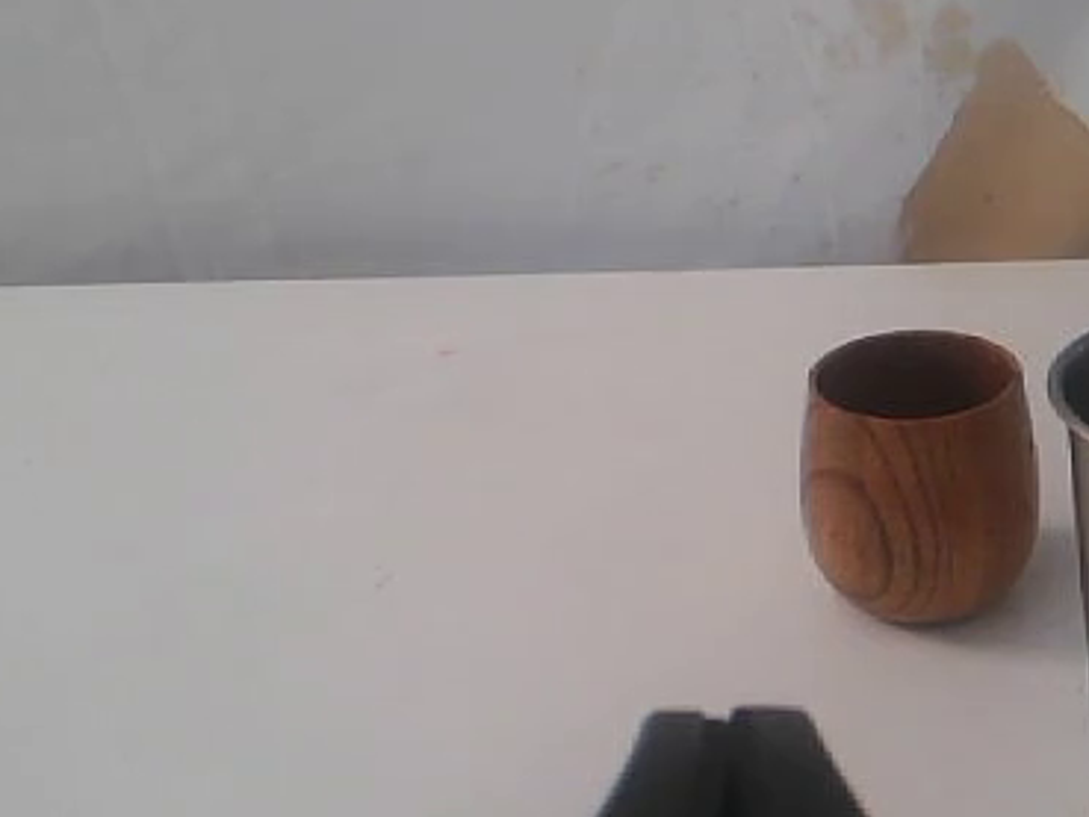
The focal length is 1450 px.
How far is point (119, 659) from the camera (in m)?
0.468
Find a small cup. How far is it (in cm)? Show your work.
Location: (919, 491)
Edge pixels: (919, 331), (919, 623)
Apparent span = 623 - 331 = 292 px
Actual span: about 8.8 cm
Depth = focal length * actual span / apparent span = 1450 * 8.8 / 292 = 43.7 cm
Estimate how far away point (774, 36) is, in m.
0.710
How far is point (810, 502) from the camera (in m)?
0.432
